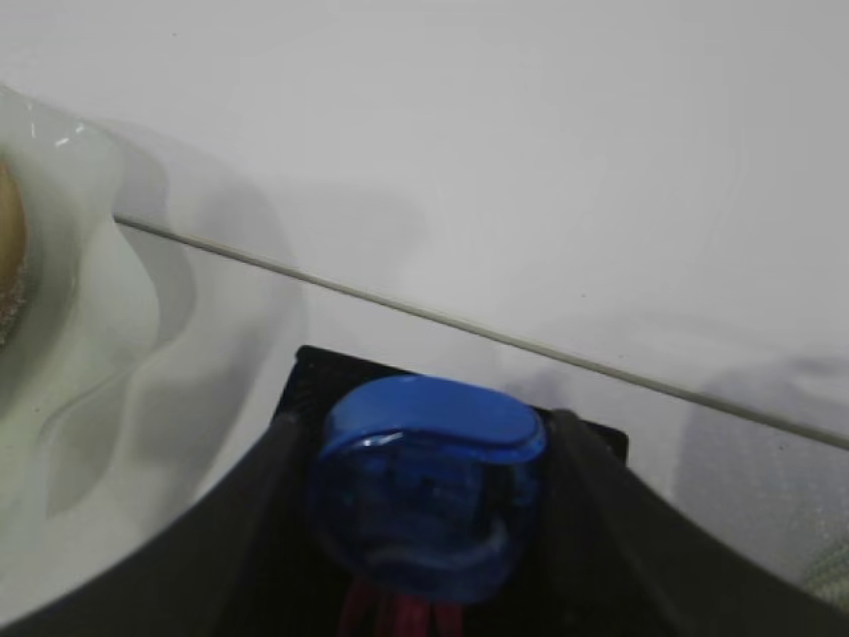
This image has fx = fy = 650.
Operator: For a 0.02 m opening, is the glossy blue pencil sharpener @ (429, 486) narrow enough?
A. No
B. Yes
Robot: A.
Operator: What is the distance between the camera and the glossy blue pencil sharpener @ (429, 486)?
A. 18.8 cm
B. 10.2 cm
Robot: B.
